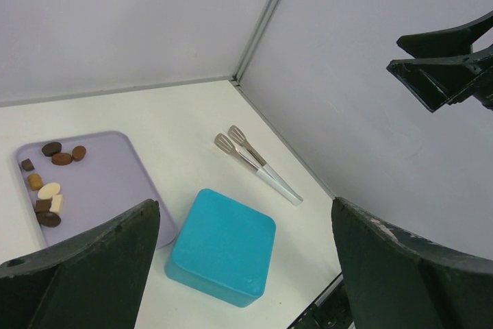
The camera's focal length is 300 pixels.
Input: Width of the teal box at (218, 262) please.
[A] 0.18 m
[B] 0.28 m
[C] 0.43 m
[D] 0.12 m
Output: A
